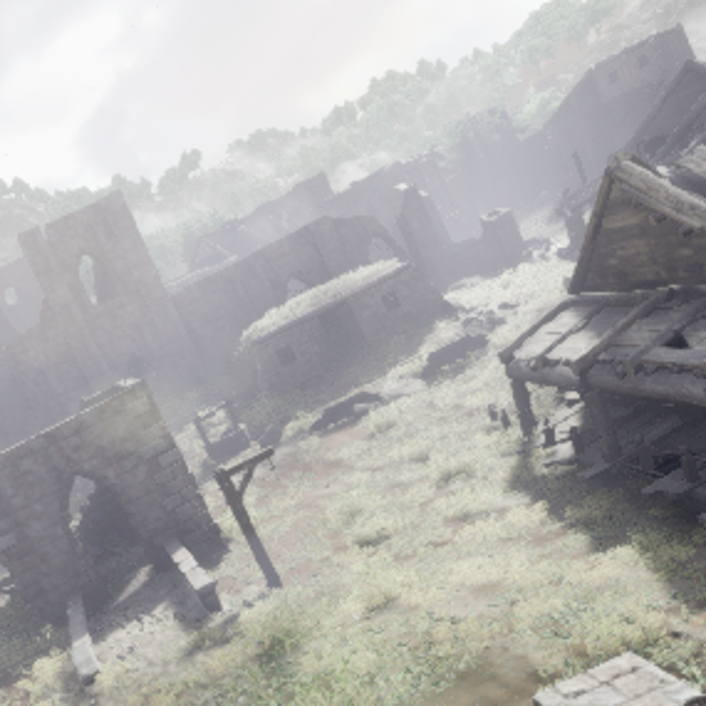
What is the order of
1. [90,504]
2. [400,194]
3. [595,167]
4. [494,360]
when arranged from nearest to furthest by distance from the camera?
[90,504] < [494,360] < [400,194] < [595,167]

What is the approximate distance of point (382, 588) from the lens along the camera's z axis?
16.3m

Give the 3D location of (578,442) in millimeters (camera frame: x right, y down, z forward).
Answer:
(5590, 2466, 21878)

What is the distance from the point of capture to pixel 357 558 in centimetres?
1954

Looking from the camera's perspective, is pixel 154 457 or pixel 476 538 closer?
pixel 476 538

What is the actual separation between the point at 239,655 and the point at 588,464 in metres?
10.6

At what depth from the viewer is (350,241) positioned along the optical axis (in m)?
46.8

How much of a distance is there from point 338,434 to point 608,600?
56.6 feet

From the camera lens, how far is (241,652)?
592 inches

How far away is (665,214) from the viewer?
19.2m

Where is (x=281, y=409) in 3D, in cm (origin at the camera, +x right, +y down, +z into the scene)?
(-326, 258, 3481)

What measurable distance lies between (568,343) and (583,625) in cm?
1017

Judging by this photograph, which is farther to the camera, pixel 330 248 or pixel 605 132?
pixel 605 132

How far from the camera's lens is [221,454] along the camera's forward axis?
32.0m

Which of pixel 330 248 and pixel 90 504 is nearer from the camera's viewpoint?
pixel 90 504

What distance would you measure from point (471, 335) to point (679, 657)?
23.4 m

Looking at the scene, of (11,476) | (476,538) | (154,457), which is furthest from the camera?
(154,457)

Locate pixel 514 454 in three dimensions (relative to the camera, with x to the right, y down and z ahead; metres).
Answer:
(4.46, 3.09, 24.14)

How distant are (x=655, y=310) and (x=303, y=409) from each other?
16451 millimetres

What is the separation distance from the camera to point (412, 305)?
127 feet

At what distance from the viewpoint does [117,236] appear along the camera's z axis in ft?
137

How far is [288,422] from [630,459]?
16153mm

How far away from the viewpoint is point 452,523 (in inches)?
812
